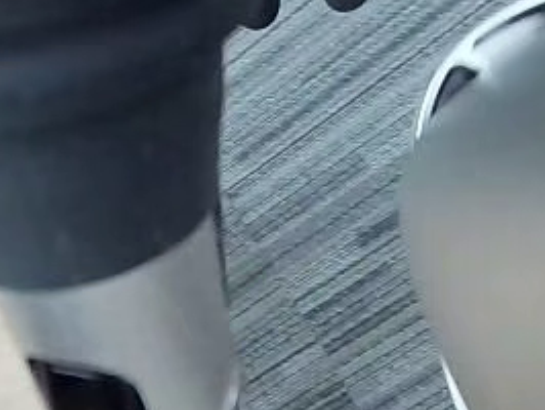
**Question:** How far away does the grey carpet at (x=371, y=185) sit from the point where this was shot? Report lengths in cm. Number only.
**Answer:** 62

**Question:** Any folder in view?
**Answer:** No.

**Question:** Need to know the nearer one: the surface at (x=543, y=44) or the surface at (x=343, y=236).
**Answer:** surface at (x=543, y=44)

